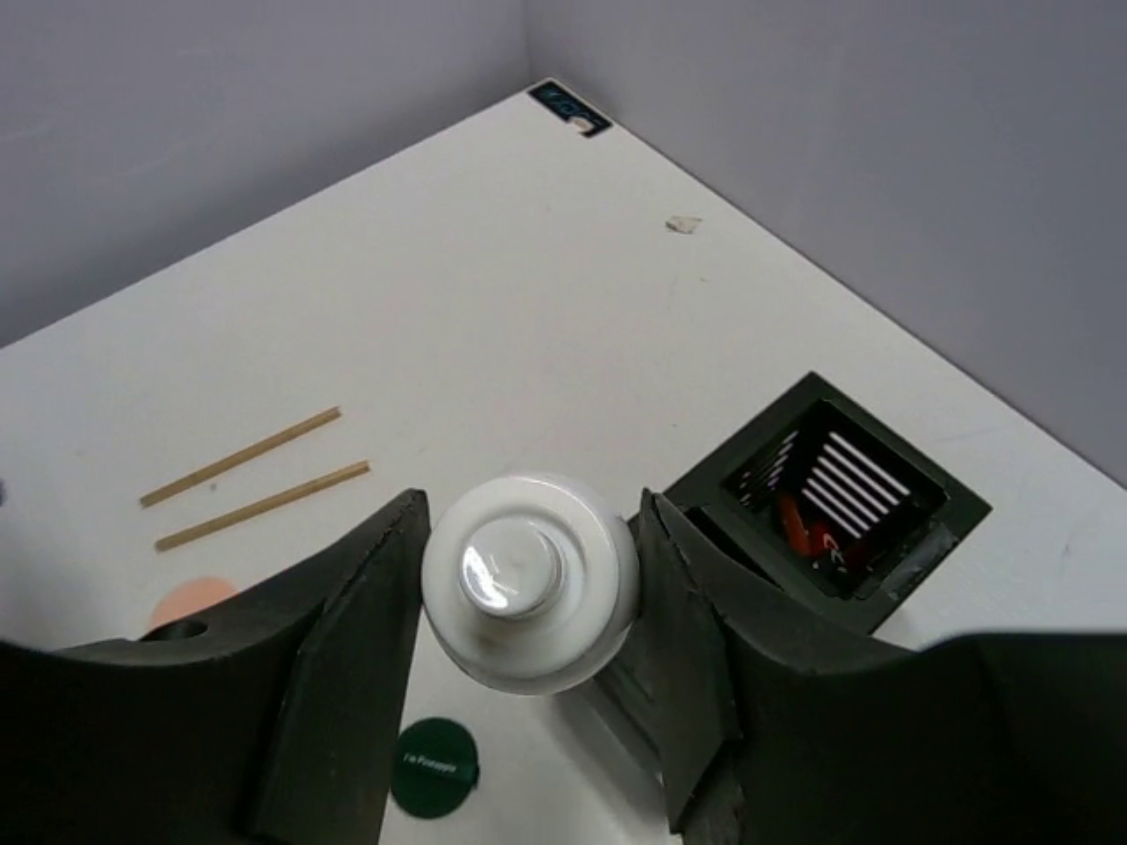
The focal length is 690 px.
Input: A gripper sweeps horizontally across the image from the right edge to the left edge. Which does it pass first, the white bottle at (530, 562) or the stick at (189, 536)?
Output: the white bottle
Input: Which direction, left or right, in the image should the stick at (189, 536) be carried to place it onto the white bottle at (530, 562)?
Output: right
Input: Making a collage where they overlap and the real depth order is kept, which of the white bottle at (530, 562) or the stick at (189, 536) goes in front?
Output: the white bottle
